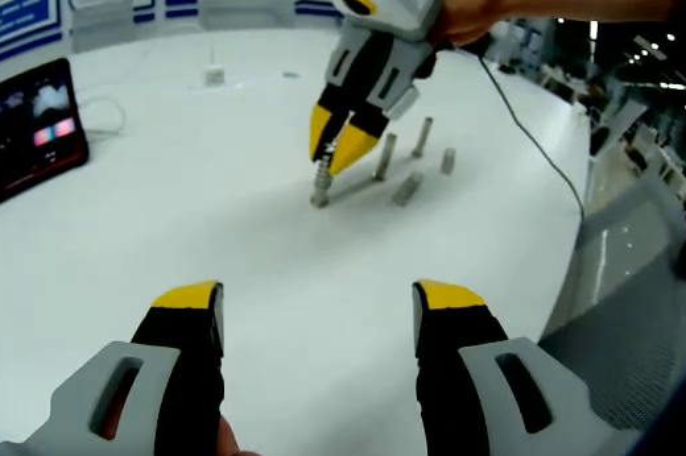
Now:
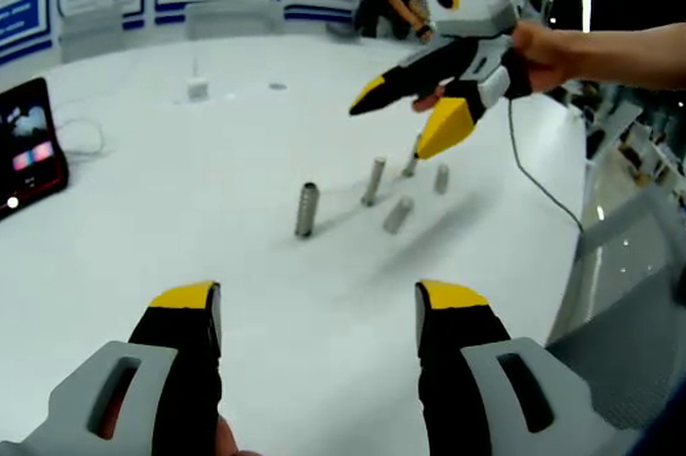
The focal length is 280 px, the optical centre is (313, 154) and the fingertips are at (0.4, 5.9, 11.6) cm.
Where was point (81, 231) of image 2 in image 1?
[100, 204]
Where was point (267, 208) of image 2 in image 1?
[276, 188]
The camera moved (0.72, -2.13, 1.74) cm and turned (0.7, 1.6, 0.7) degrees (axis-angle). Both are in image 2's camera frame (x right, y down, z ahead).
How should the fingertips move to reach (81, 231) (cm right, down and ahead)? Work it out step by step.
In image 1: (100, 204)
Lens distortion: too large to triangulate
Depth by eye ≈ 19.7 cm
Right of the camera ≈ -22.8 cm
Down from the camera ≈ 7.6 cm
Offset = (right, down, depth) - fingertips = (-22.8, 7.6, 19.7) - (0.4, 5.9, 11.6) = (-23.2, 1.7, 8.1) cm
Would the fingertips close on that exact spot? no
